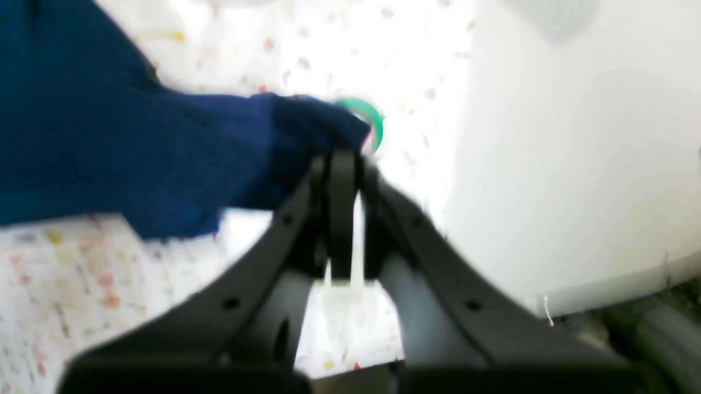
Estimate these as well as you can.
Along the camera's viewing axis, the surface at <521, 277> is 38.4cm out.
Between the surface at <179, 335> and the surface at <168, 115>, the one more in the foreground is the surface at <179, 335>.
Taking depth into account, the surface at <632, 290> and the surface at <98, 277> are 69.5cm apart.
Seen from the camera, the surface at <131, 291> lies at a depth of 26.0cm.
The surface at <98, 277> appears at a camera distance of 24.8cm.
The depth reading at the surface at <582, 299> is 44.1cm.
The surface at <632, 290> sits 46.7cm from the camera.
